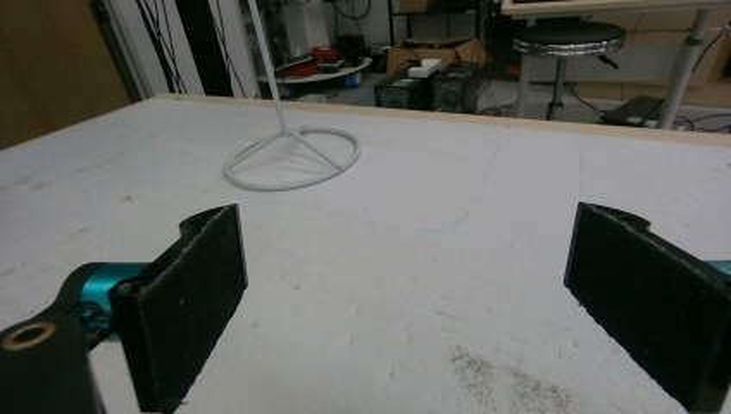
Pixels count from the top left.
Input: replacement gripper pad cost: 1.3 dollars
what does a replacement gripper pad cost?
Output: 1.3 dollars
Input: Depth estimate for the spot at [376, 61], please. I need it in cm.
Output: That's 307.5 cm.
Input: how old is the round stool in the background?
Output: i can't tell its age from the photo.
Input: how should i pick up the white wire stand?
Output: grip its upright pole gently
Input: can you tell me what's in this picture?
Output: a robot gripper's two black jaws are open over a scuffed white table with a white wire stand on it, and there's a cluttered room behind.
